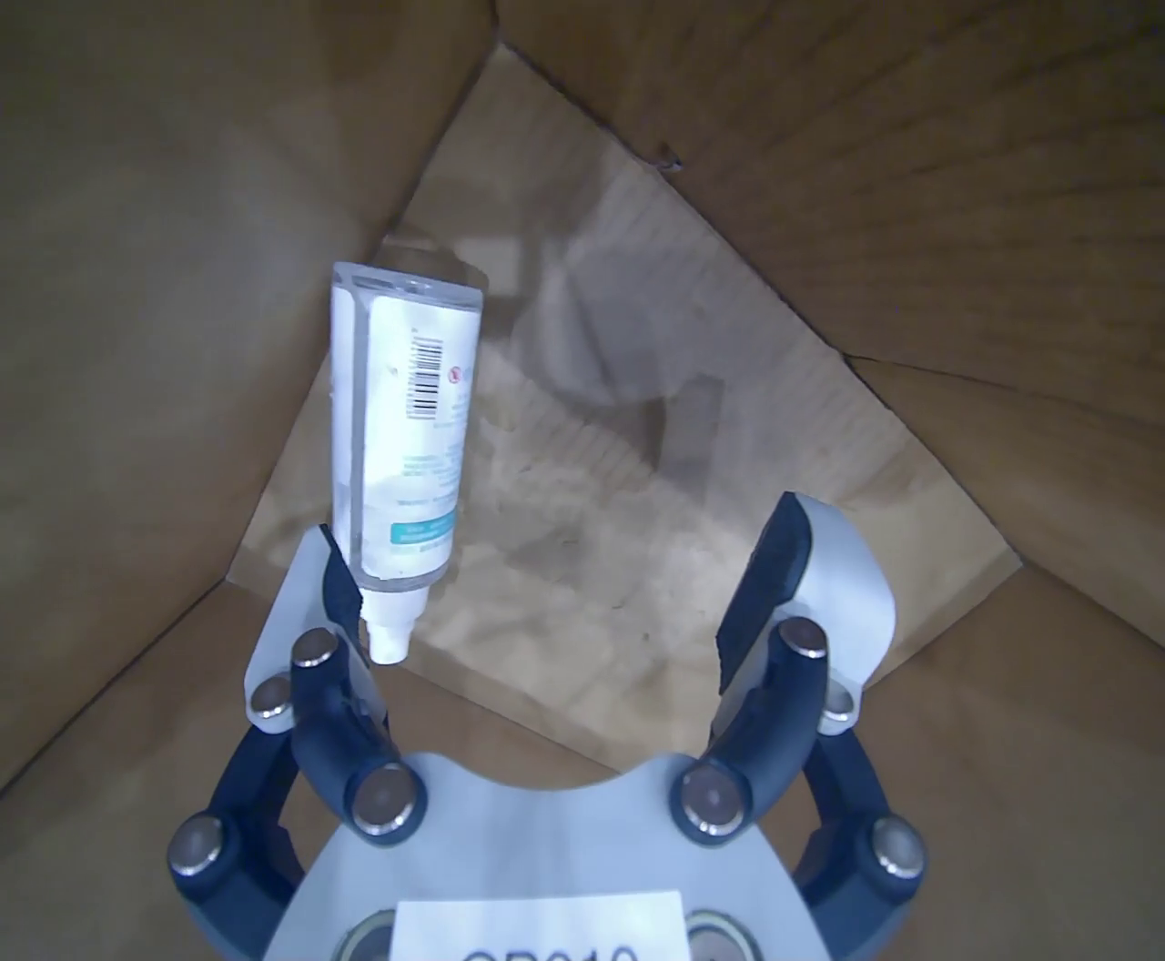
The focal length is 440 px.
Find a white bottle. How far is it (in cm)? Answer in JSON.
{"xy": [402, 331], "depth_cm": 11.0}
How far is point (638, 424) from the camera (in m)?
0.162
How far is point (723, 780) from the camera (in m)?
0.059
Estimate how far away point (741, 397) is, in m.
0.158
